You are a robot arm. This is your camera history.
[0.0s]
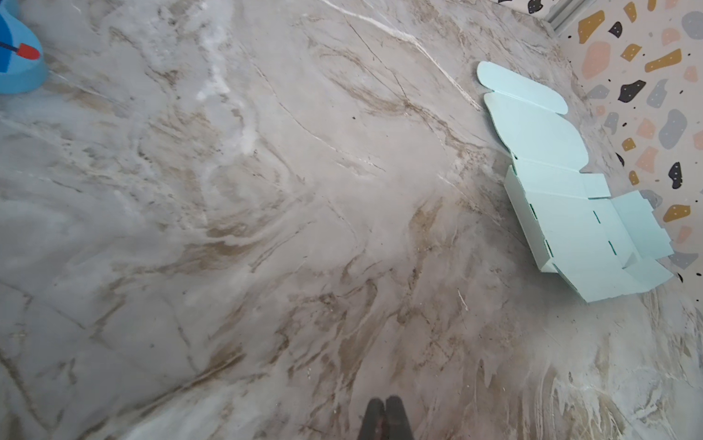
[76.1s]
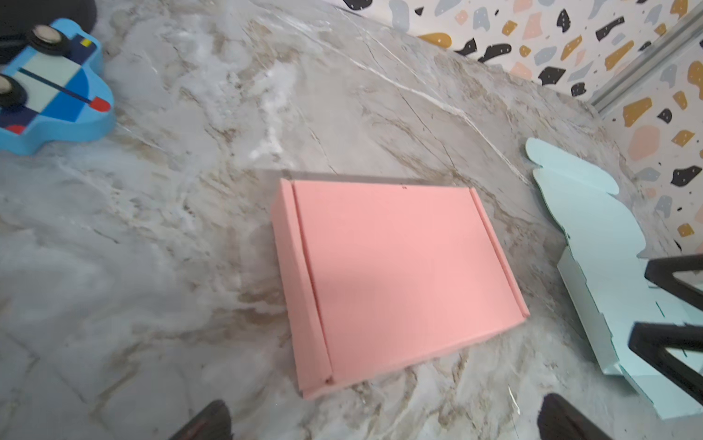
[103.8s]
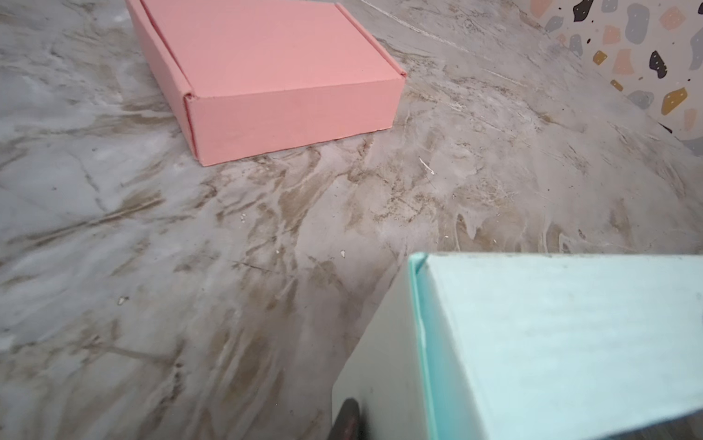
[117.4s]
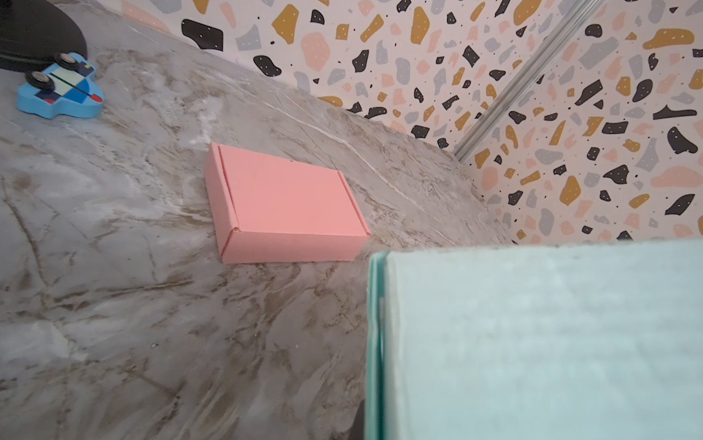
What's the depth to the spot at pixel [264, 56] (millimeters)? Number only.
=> 575
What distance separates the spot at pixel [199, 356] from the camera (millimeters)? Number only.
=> 236
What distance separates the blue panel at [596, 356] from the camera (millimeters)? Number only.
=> 47
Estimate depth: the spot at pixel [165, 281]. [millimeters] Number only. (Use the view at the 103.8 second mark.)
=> 155
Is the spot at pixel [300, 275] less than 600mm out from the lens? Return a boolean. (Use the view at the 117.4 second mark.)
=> True
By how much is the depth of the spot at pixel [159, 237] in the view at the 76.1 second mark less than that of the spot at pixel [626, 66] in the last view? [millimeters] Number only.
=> 450
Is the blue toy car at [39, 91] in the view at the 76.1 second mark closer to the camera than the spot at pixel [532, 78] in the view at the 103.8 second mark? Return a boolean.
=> True
